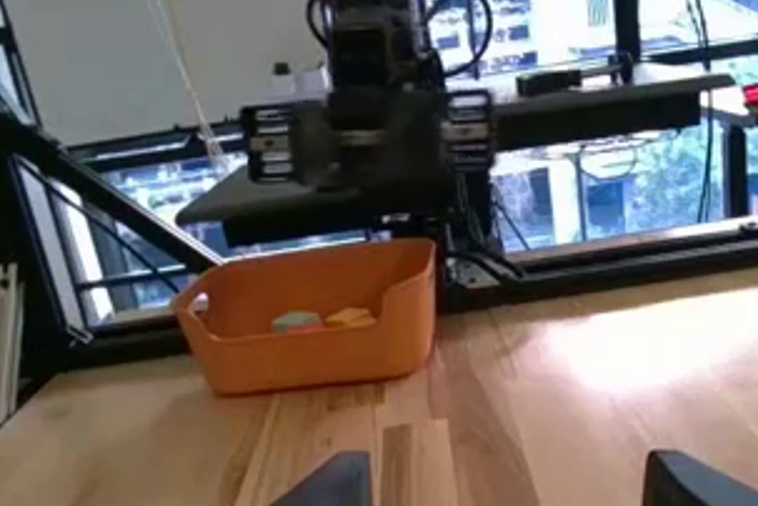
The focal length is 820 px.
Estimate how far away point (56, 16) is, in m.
2.984
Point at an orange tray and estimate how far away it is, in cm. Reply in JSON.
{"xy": [268, 369], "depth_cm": 62.6}
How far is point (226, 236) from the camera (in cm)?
115.1
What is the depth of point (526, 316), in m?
0.723
